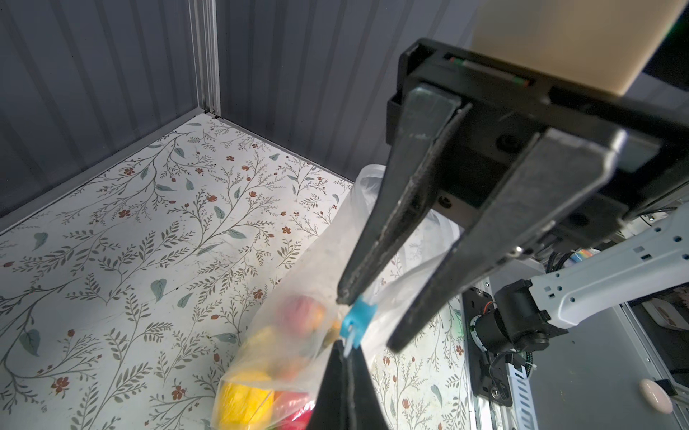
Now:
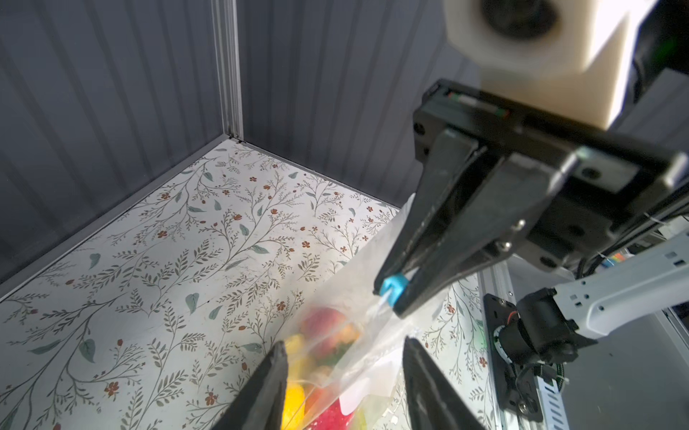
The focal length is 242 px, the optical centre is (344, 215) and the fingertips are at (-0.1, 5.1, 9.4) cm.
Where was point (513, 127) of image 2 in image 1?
[540, 99]
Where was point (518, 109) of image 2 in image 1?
[538, 78]
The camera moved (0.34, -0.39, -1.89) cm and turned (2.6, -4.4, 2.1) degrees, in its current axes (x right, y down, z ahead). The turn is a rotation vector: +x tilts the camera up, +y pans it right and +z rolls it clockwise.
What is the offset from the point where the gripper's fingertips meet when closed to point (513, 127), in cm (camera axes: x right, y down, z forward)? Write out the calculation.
Match in image 1: (540, 99)
Lens distortion: small
Without the rotation = (540, 99) rotated by (-2.6, 4.4, -2.1) degrees = (563, 97)
Disparity in x = 563 - 513 = 50 px
Pixels from centre = 563 - 344 = 219 px
Depth = (focal length · move right - pixels from centre · move ahead) / disparity = (242 · 0.34 - 219 · (-1.89)) / 50 = (82.28 - (-413.91)) / 50 = 496.19 / 50 = 9.9 cm
Right of the camera ≈ 6.9 cm
Down from the camera ≈ -3.4 cm
From the fingertips = (right, down, depth) - fingertips = (6.9, -3.4, 9.9) - (-0.1, 5.1, 9.4) = (7.0, -8.5, 0.5) cm
Is that point where the fingertips would close? no
